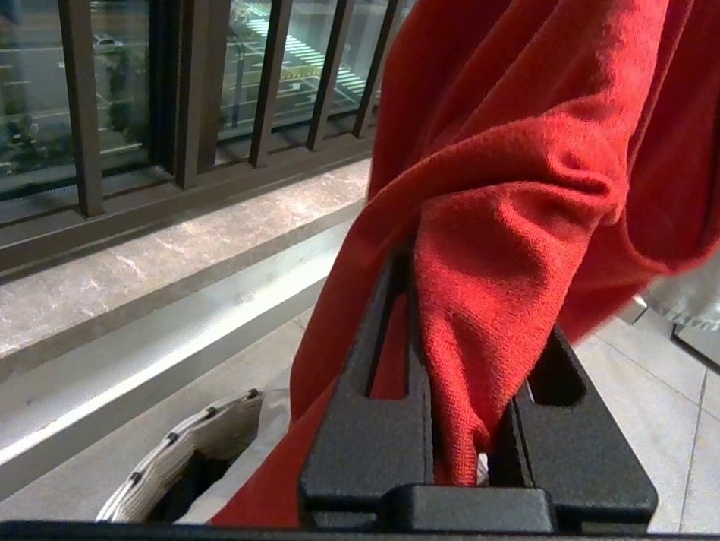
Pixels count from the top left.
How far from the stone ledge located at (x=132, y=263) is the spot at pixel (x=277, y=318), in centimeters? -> Approx. 35.4 cm.
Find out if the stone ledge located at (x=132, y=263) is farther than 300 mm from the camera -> Yes.
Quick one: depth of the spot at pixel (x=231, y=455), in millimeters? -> Approx. 503 mm.
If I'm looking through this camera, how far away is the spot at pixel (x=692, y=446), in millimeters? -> Approx. 1087 mm.
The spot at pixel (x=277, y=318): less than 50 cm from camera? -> No.
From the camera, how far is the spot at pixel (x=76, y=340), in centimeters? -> Approx. 59.6 cm.
